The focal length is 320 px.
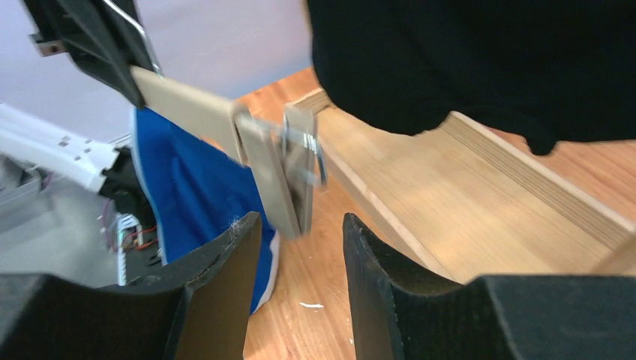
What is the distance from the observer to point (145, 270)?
1.743ft

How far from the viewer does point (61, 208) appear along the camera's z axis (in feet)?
2.223

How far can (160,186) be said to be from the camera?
0.312 m

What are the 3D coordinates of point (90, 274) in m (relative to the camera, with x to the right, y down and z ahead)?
(-0.390, 0.168, 0.555)

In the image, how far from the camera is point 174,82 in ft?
0.609

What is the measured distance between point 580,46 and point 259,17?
0.665 m

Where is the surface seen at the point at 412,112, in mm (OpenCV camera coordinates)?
(90, -62, 300)

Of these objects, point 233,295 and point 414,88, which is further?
point 414,88

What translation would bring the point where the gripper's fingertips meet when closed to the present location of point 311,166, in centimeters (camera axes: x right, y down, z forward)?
(0.5, -2.4, -2.3)

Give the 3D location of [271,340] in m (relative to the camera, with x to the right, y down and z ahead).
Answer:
(-0.058, 0.218, 0.433)

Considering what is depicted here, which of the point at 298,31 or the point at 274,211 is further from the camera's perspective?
the point at 298,31

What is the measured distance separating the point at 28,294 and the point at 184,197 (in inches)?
12.30

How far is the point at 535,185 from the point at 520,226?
0.068m

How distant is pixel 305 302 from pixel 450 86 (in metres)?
0.339

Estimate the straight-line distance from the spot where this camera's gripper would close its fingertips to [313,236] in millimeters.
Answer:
378

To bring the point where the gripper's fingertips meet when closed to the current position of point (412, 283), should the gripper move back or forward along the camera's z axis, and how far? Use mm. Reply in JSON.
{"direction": "back", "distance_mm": 79}

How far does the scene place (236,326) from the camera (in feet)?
0.340

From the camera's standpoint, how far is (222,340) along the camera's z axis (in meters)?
0.089

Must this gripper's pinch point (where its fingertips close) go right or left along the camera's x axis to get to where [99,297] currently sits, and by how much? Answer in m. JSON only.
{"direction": "left", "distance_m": 0.023}

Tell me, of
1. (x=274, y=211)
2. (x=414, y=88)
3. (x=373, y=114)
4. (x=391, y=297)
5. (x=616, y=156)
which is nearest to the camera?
(x=391, y=297)

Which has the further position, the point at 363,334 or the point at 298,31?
the point at 298,31

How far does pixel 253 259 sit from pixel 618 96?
276mm

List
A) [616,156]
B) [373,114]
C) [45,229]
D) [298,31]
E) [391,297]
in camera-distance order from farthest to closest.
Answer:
[298,31], [45,229], [616,156], [373,114], [391,297]

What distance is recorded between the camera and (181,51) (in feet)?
2.353

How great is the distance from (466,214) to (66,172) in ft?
1.931

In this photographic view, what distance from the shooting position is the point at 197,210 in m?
0.337

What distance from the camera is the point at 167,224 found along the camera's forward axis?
324 millimetres
